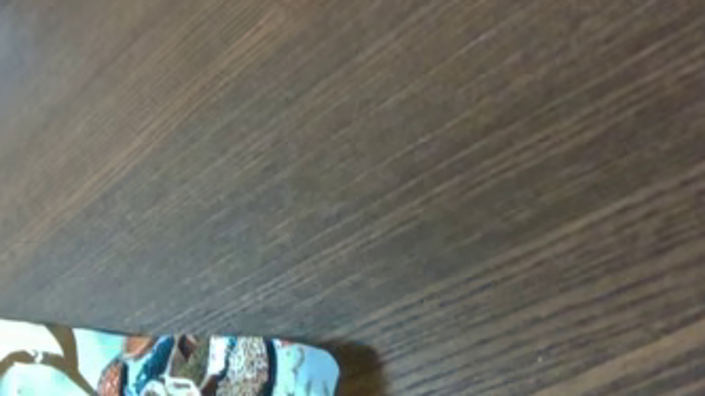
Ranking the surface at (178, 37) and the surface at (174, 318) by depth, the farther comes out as the surface at (178, 37).
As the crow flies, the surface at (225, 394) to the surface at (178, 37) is 0.130 m.
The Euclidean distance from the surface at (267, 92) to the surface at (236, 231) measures 0.041 m.
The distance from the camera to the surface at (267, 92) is 0.196 m.
